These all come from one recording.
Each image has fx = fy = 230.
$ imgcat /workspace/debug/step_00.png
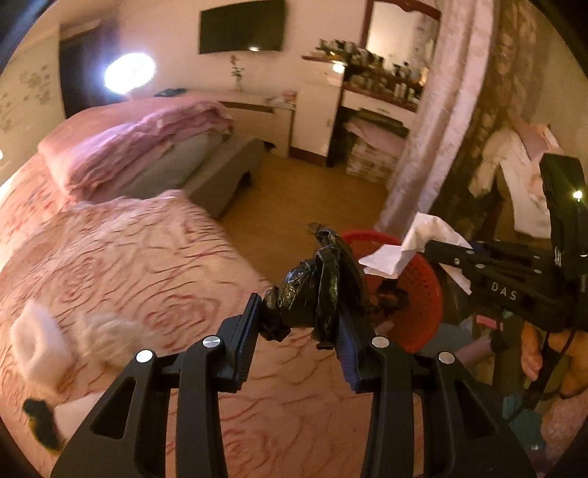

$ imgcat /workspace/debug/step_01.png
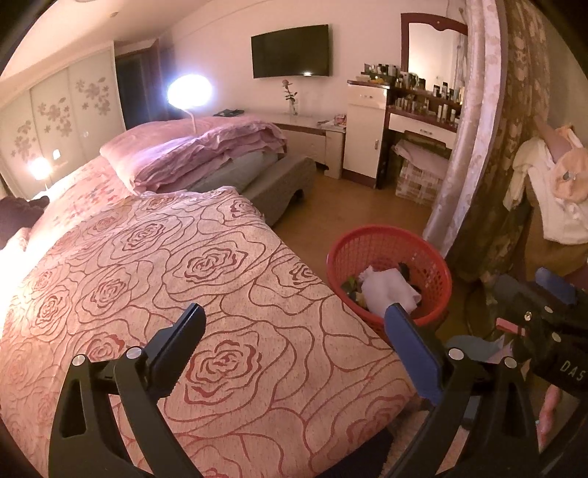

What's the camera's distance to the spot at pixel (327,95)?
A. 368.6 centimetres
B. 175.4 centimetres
B

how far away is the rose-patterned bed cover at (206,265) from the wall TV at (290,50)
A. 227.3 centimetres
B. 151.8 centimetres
A

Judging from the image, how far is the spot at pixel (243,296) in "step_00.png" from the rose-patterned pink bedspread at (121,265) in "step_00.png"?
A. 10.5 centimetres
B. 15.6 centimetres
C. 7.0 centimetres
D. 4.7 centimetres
B

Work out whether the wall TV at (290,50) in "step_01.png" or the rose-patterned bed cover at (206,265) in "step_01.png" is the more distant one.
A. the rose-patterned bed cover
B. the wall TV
B

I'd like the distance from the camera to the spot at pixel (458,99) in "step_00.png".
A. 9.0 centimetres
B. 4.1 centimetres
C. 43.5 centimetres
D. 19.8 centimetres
C

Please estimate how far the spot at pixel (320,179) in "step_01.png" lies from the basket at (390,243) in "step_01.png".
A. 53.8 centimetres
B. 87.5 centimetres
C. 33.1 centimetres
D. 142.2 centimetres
D

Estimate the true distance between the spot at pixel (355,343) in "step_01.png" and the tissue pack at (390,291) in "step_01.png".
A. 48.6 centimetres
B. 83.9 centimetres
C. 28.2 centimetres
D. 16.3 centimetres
D

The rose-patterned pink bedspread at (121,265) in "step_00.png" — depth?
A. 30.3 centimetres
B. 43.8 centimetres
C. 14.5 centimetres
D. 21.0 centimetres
D

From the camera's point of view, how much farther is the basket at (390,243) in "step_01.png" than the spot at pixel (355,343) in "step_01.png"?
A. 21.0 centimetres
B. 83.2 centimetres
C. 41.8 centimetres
A

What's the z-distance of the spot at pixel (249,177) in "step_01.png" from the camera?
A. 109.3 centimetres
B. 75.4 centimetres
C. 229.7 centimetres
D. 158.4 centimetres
A

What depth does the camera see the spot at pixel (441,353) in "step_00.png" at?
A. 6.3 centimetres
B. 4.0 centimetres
A

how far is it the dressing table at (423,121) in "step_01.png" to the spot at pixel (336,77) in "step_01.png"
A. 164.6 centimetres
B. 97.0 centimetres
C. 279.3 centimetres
B

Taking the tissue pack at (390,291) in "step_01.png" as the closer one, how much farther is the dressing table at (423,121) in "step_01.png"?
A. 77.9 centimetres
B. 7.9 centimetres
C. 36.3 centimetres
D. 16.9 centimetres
A

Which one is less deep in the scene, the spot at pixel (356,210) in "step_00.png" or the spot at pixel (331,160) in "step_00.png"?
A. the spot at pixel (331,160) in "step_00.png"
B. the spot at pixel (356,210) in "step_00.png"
B

